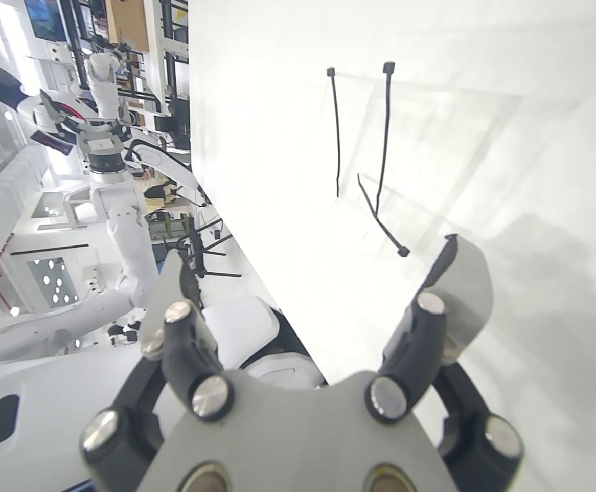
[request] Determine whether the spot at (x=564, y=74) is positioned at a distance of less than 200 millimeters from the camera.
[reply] yes
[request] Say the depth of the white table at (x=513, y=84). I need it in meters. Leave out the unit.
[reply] 0.105
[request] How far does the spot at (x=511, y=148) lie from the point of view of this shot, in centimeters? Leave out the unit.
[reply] 10.9
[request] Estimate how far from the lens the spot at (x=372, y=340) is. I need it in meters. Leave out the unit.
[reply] 0.204
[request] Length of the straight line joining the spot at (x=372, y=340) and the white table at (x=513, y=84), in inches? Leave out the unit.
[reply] 7.6
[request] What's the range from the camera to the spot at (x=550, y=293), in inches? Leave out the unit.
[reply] 4.2
